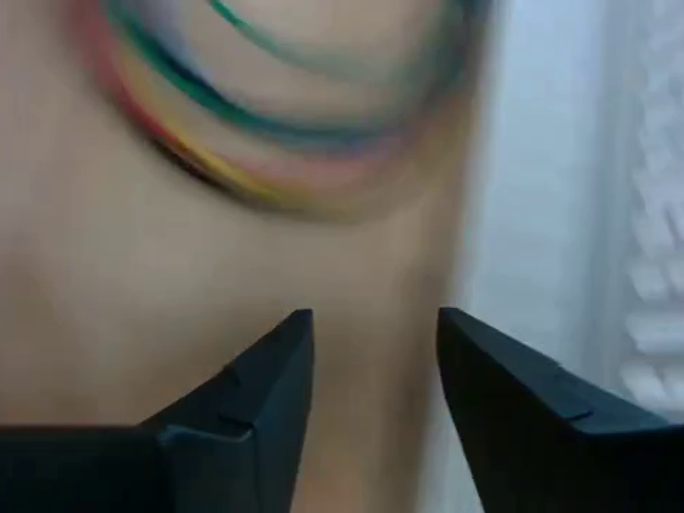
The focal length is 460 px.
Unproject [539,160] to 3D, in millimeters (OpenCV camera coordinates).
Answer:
(60, -29, 138)

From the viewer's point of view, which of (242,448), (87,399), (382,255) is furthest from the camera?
(382,255)

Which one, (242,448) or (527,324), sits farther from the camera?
(527,324)

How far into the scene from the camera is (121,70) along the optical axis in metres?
0.117

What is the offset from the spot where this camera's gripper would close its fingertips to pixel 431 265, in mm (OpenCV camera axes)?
(12, -14, 19)

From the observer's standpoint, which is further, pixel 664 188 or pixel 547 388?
pixel 664 188

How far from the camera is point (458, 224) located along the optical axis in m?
0.133

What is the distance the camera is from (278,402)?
67 mm

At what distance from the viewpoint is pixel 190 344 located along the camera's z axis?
0.366 ft

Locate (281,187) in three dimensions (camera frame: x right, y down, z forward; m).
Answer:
(-0.016, -0.018, 0.123)

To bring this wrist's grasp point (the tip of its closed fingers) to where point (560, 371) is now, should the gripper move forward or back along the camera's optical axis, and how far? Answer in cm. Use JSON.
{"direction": "back", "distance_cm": 3.8}

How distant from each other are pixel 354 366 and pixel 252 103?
0.076 metres

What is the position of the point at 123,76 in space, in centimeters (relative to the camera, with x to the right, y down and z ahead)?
(-5.6, -4.6, 11.7)

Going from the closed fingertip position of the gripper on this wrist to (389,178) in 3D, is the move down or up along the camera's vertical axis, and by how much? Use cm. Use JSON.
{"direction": "up", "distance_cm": 3.9}

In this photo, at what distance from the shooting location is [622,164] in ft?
0.457

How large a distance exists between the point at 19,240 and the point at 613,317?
0.493 feet

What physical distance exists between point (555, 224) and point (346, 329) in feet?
0.229

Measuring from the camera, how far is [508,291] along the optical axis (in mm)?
128

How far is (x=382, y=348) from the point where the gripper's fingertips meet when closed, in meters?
0.014

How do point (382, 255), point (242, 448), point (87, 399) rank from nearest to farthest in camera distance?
point (242, 448) → point (87, 399) → point (382, 255)

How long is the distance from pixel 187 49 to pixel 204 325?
7.4 centimetres

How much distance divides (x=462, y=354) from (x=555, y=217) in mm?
69

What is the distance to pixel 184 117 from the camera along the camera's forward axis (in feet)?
0.391

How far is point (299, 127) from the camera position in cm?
12.7

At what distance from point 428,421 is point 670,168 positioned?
0.095 m

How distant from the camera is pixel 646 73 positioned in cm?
14.1
